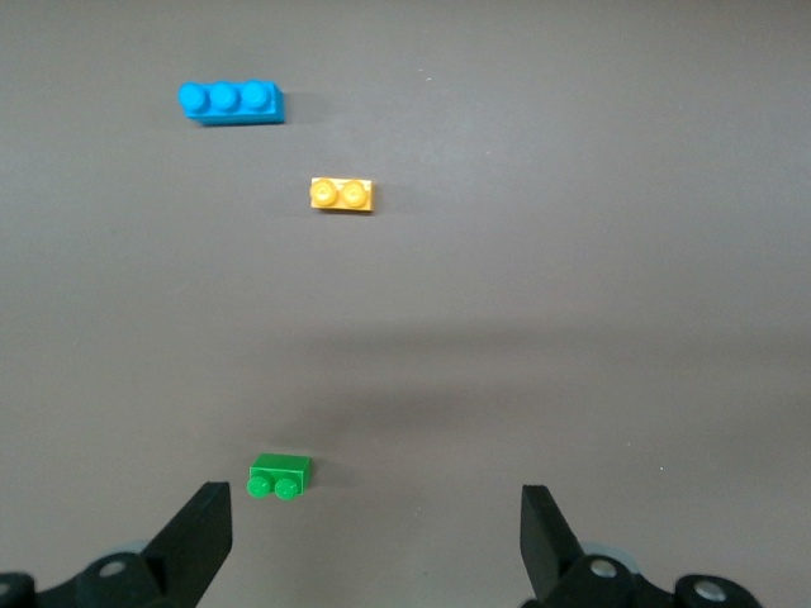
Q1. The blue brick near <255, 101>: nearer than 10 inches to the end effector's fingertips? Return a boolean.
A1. false

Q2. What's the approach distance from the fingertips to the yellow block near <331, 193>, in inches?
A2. 13.8 inches

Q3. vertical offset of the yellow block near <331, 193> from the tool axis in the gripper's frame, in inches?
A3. up: 5.9 inches

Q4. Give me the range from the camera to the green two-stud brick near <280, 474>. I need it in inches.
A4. 22.2 inches

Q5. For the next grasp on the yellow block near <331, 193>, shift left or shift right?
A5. left

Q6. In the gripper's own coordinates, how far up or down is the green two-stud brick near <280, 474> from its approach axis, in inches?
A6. down: 6.4 inches

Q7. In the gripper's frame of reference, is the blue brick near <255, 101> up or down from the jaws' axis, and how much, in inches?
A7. up: 9.4 inches

